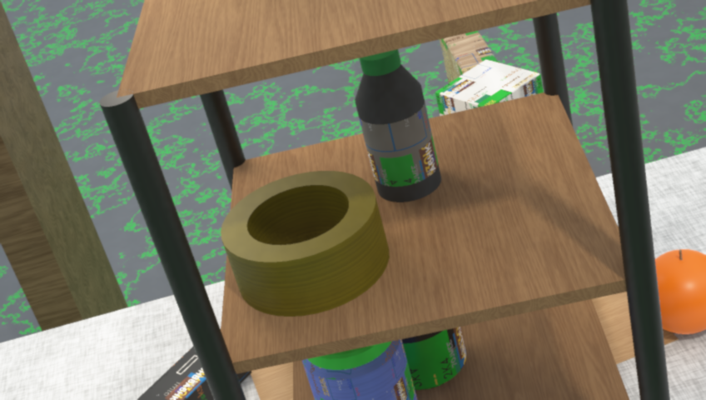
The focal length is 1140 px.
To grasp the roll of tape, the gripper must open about 4.4 in.
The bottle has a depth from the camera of 33.8 in.
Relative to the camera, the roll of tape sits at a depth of 30.6 in.
